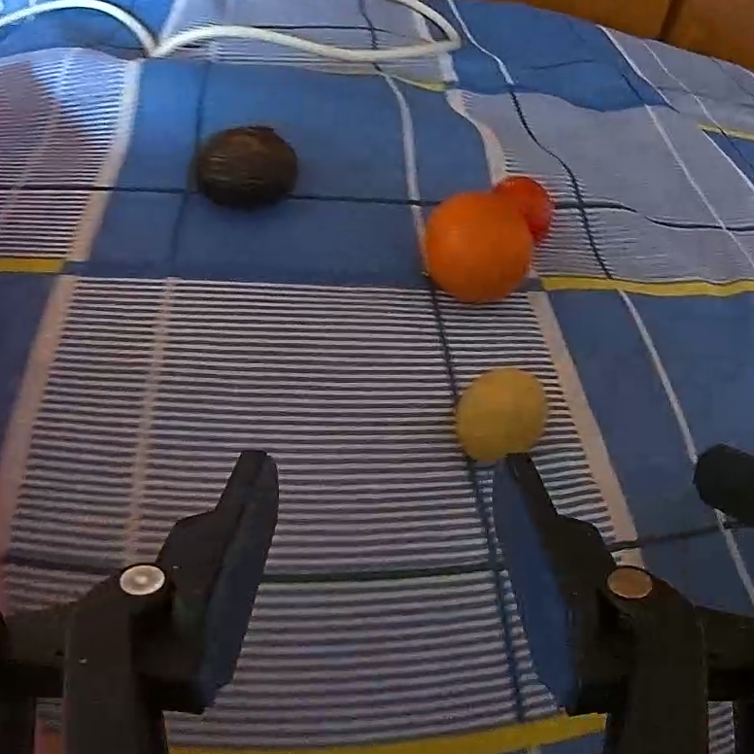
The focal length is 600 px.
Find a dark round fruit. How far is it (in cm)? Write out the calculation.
Location: (244, 168)
Endpoints: (196, 177), (296, 157)
Size in pixels = √((296 − 196)² + (177 − 157)²) = 102 px
Physical size ≈ 4.1 cm
Depth = focal length × physical size / size in pixels = 600 × 4.1 / 102 = 24.1 cm
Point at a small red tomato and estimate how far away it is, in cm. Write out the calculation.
Location: (535, 190)
Endpoints: (508, 176), (549, 226)
Size in pixels = √((549 − 508)² + (226 − 176)²) = 65 px
Physical size ≈ 2.6 cm
Depth = focal length × physical size / size in pixels = 600 × 2.6 / 65 = 24.0 cm
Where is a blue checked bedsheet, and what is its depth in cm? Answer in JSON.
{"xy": [740, 269], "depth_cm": 25.7}
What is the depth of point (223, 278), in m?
0.205
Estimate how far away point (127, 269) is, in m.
0.201
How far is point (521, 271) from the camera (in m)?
0.204
